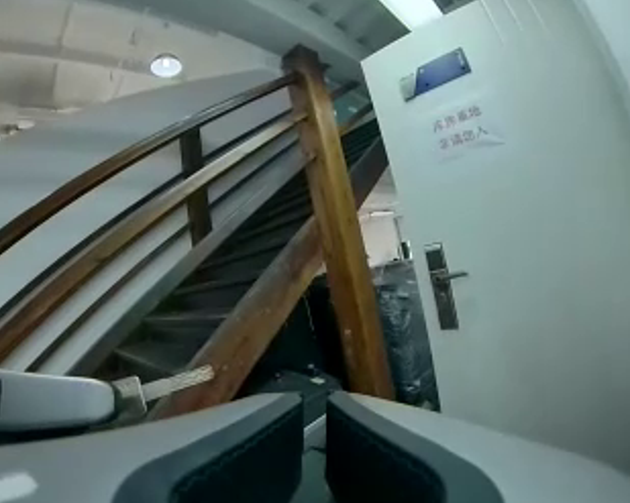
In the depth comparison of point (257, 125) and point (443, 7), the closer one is point (443, 7).
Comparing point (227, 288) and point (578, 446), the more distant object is point (227, 288).
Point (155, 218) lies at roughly 0.85 m from the camera.
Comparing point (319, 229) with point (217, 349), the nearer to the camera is point (217, 349).
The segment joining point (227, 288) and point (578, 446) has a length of 1.66 m.
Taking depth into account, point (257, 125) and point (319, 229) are 2.05 m apart.
